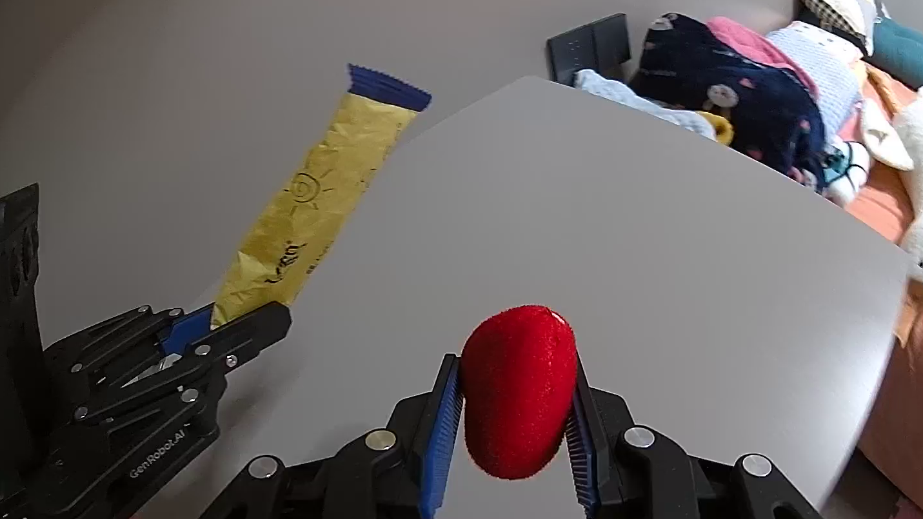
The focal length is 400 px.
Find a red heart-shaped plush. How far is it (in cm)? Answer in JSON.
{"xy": [518, 367], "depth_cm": 9.1}
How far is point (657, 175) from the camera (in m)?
0.32
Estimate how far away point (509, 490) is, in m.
0.19
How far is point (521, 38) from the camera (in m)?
0.45
